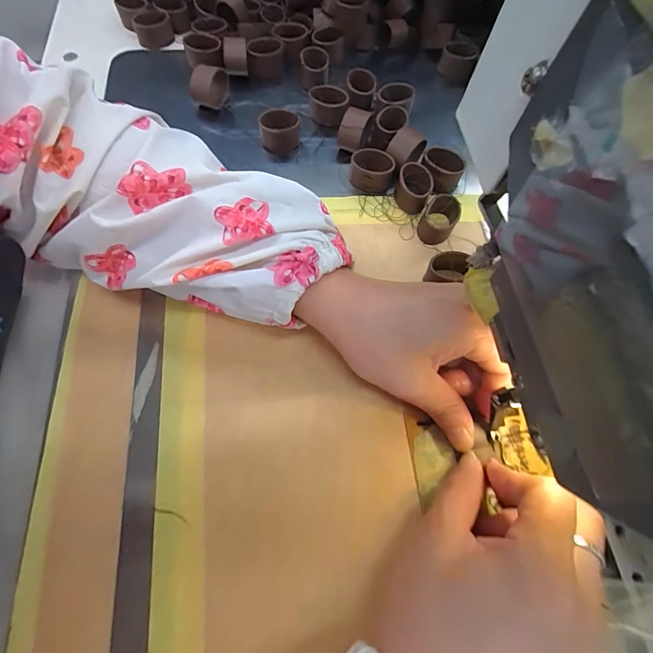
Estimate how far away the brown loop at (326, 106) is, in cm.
29.6
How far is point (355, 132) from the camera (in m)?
0.27
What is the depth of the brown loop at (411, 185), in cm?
26.5
